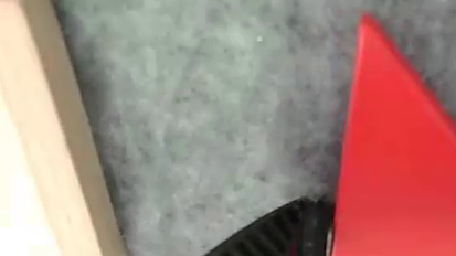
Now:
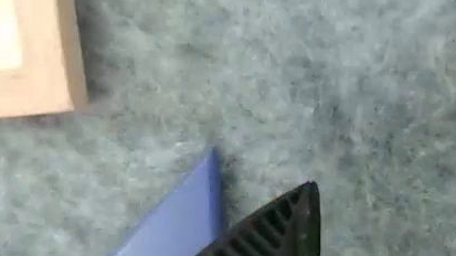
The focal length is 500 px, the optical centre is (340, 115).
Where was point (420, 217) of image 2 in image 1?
out of view
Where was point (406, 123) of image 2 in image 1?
out of view
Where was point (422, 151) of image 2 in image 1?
out of view
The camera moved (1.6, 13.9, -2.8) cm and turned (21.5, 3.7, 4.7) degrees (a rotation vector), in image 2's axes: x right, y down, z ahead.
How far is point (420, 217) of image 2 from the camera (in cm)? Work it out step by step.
Match in image 1: out of view, so can't triangulate
Depth by eye: about 14.1 cm
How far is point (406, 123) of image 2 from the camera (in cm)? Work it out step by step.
Match in image 1: out of view, so can't triangulate
Depth by eye: about 13.9 cm
